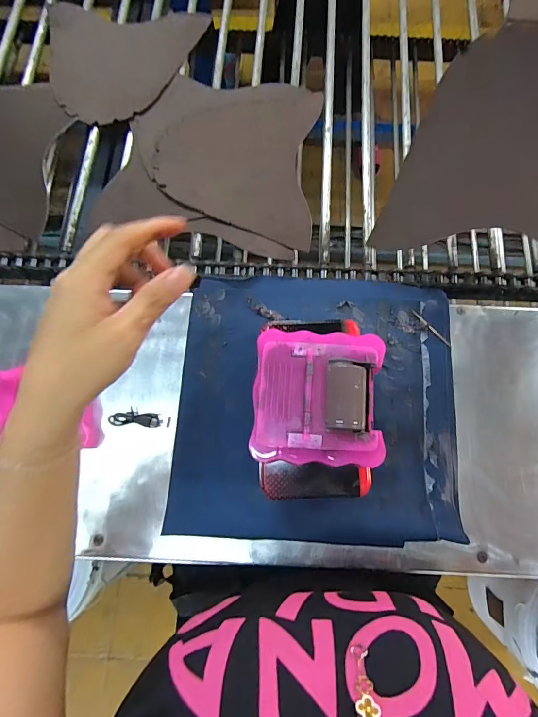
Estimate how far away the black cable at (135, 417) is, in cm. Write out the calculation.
Opposite edges: (107, 418), (163, 421)
True size ≈ 6.3 cm
Apparent size = √((163 − 107)² + (421 − 418)²) = 56 px
Focal length ≈ 380 px
Depth = focal length × true size / apparent size = 380 × 6.3 / 56 = 42.8 cm
